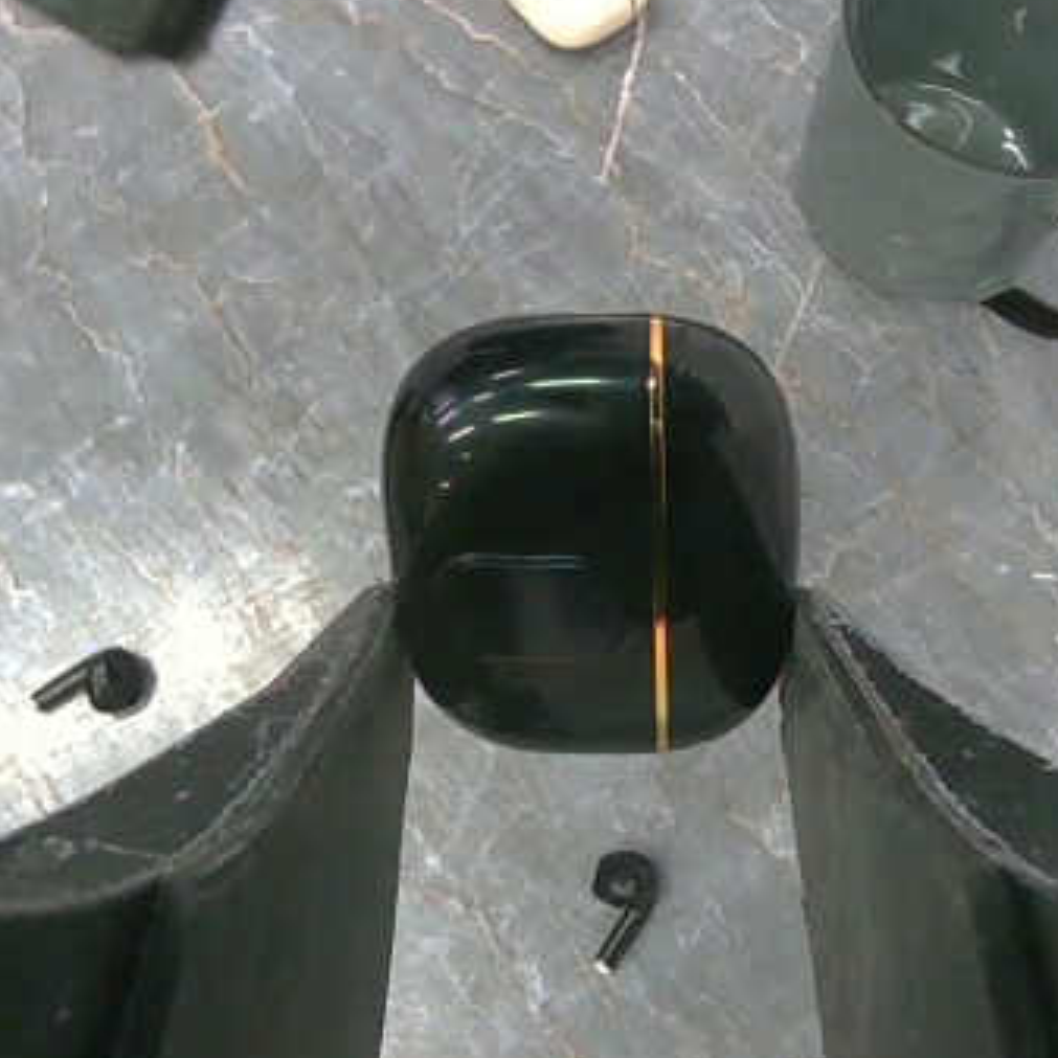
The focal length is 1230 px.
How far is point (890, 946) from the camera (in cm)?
9.1
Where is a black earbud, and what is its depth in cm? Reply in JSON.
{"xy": [629, 877], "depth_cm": 33.3}
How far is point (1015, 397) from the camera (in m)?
0.39
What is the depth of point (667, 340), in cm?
12.8
